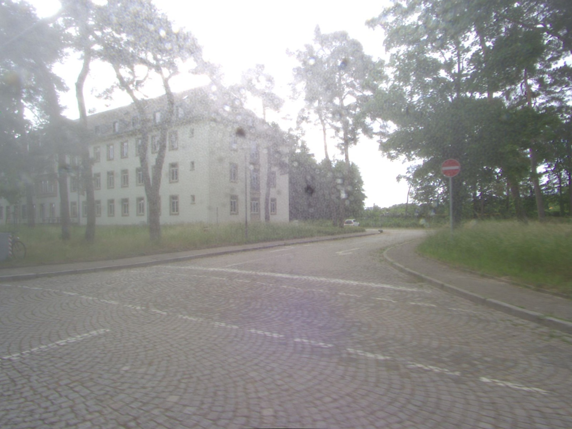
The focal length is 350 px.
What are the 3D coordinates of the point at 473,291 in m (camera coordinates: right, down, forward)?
(3.79, 1.50, 7.14)

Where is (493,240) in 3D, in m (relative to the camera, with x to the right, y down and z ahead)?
(5.31, 0.64, 9.06)

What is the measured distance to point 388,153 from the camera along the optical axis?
1898cm

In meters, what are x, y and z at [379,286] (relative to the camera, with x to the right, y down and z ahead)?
(2.19, 1.62, 8.25)

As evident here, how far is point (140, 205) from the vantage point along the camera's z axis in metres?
43.2

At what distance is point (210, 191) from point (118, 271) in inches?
1048

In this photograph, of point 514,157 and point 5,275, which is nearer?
point 5,275

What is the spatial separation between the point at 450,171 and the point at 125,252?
41.7 ft

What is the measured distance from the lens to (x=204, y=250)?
53.5 ft

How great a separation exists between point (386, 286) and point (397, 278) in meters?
1.49

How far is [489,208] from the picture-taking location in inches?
3064

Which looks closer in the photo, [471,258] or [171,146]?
[471,258]

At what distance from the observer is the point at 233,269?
34.9 ft

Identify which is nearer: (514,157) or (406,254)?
(406,254)

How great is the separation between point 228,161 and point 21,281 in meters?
31.5

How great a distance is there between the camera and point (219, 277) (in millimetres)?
9047

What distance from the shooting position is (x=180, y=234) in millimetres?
18359

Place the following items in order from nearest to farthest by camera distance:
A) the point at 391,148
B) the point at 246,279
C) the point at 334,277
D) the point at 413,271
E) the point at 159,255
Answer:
the point at 246,279, the point at 334,277, the point at 413,271, the point at 159,255, the point at 391,148

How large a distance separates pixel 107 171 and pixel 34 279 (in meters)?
41.1

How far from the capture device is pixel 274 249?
17967mm

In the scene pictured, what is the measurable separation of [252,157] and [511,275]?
37.8 meters

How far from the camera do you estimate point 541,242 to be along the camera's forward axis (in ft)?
26.8

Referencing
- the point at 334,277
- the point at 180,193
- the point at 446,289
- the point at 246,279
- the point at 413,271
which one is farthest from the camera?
the point at 180,193
